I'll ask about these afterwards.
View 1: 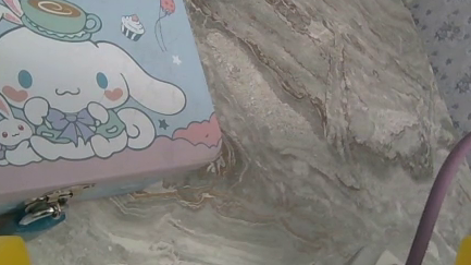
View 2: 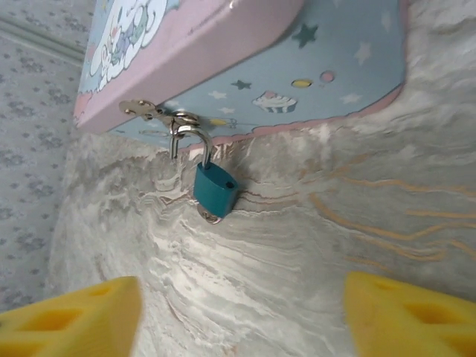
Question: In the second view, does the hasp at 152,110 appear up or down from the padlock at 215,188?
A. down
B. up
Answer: B. up

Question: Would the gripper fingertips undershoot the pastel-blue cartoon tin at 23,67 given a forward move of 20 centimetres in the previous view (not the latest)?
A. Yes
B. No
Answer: B. No

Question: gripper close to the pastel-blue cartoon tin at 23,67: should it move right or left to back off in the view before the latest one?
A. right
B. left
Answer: A. right

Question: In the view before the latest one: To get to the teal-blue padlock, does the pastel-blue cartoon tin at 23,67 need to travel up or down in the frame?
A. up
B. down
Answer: B. down

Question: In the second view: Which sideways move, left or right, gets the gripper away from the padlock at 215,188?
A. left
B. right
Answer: B. right

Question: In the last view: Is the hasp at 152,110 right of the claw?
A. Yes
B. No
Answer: B. No

